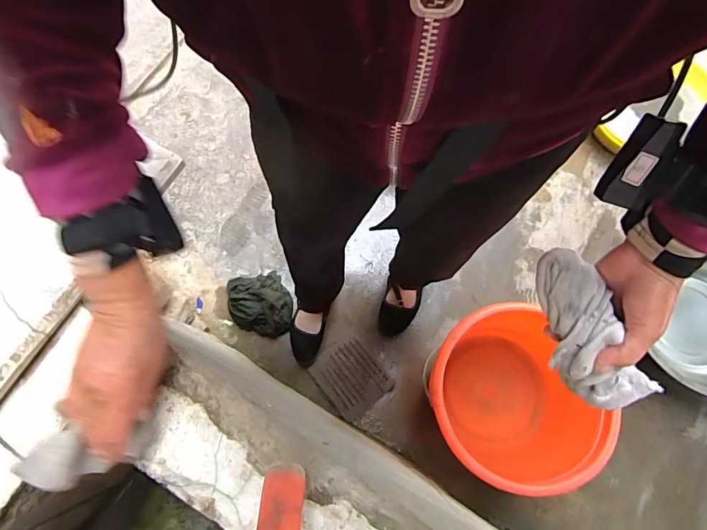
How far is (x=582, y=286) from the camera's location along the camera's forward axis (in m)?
0.393

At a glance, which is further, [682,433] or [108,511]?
[682,433]

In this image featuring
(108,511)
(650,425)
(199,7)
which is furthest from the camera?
(650,425)

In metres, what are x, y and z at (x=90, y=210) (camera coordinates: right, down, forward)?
(-0.187, -0.039, 0.289)

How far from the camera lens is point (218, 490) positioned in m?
0.356

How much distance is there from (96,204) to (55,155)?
0.131 feet

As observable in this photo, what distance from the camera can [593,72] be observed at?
18.7 cm

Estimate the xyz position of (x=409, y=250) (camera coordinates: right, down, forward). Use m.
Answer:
(0.106, -0.026, 0.811)

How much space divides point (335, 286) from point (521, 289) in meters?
0.502

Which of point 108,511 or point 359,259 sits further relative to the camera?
point 359,259

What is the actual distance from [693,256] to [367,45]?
333 millimetres

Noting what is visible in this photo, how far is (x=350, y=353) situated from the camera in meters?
1.081

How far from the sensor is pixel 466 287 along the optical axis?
1133mm

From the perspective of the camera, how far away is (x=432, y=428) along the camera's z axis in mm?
1029

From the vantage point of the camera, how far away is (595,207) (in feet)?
3.914

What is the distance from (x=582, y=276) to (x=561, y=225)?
2.878ft

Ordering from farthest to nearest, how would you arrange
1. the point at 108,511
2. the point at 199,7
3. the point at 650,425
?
the point at 650,425, the point at 108,511, the point at 199,7

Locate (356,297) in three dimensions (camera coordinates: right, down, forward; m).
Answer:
(0.007, 0.087, 1.126)

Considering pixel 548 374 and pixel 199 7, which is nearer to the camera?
pixel 199 7

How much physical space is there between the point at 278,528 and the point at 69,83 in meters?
0.332

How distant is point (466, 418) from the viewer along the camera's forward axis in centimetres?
96.6

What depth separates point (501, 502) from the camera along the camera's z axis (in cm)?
104.4

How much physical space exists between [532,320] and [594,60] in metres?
0.918
